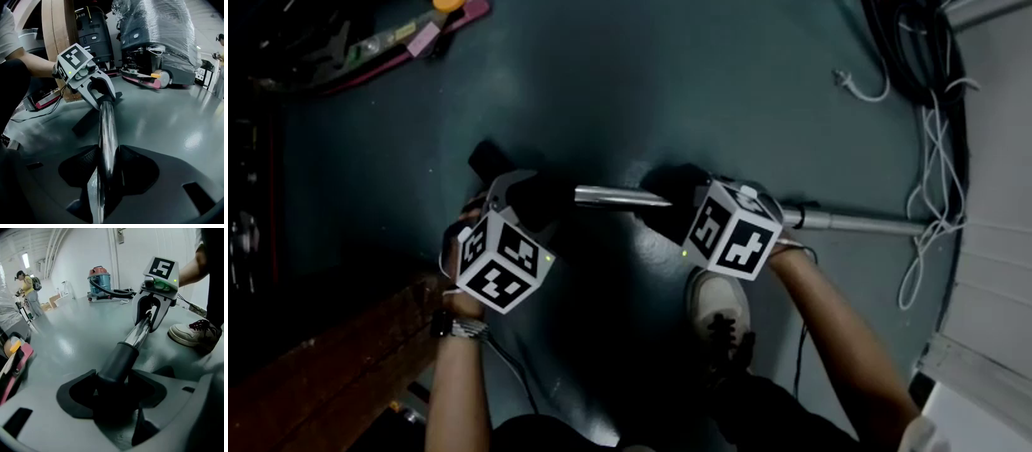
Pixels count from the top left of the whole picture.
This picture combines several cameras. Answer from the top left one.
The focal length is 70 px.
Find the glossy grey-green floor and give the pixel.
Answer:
(179, 113)

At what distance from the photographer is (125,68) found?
0.616 metres

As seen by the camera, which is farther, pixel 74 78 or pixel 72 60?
pixel 74 78

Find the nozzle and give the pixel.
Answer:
[83,123]

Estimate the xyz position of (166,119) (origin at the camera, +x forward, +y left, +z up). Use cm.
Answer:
(21.4, -21.2, -2.7)

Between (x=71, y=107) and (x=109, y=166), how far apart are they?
1.208ft

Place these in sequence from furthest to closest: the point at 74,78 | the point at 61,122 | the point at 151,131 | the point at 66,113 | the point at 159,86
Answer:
1. the point at 159,86
2. the point at 66,113
3. the point at 61,122
4. the point at 151,131
5. the point at 74,78

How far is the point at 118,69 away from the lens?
31.38 inches

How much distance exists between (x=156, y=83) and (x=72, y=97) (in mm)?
532

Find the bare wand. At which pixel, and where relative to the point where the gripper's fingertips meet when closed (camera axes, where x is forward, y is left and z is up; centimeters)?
(107, 131), offset (-0.1, -0.5, 2.2)

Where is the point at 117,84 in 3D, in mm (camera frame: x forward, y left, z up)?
(569, -50, 245)

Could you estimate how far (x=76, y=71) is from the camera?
0.131 meters

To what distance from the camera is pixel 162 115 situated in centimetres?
23.1

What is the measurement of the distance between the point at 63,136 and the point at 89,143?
0.111 meters

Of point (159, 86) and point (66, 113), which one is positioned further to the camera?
point (159, 86)

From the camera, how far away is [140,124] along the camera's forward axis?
213mm

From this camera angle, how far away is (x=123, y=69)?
67.6 centimetres

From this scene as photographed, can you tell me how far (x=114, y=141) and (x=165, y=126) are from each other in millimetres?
202

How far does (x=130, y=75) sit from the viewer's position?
51.1cm

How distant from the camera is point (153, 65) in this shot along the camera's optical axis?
429mm
